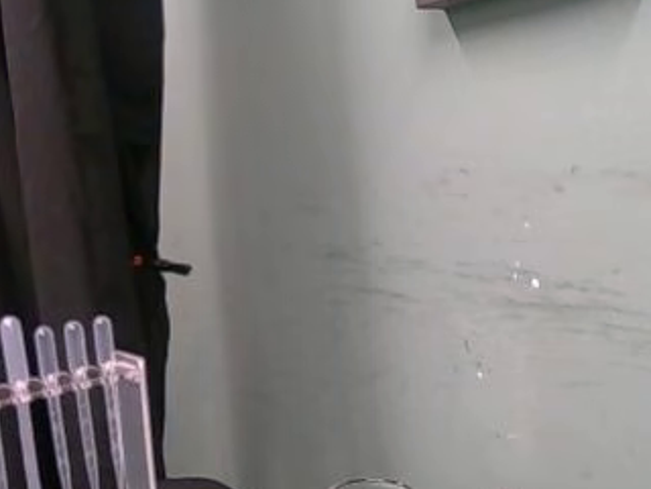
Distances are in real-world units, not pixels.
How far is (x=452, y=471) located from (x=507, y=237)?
0.998 ft

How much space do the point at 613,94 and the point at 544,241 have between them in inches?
6.24

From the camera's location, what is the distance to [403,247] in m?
0.984

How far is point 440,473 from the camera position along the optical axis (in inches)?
38.28

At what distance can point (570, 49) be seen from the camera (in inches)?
29.87

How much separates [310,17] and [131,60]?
0.291 meters

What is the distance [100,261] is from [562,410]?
1.829 feet

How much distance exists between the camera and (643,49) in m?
0.697

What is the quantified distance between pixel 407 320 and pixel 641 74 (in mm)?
415

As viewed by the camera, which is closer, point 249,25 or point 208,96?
point 249,25

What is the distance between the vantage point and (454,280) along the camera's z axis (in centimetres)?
91.6

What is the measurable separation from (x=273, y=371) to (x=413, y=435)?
0.333 m

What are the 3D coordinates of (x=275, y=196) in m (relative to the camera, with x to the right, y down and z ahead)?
(-0.075, -0.070, 1.206)

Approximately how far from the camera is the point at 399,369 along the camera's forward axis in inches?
39.89

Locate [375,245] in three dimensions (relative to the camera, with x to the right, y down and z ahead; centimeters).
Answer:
(6.4, 0.2, 102.9)

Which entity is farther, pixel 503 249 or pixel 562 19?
pixel 503 249

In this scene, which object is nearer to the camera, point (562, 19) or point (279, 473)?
point (562, 19)

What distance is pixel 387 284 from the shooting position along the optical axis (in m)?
1.014

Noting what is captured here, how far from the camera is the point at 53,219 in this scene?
0.931m

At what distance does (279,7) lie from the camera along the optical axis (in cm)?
113.7

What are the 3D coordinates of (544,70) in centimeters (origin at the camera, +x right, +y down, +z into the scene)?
(21.2, -16.8, 78.5)

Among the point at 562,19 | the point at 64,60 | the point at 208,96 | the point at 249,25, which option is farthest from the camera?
the point at 208,96

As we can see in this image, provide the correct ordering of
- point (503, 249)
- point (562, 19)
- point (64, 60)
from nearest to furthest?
point (562, 19) < point (503, 249) < point (64, 60)
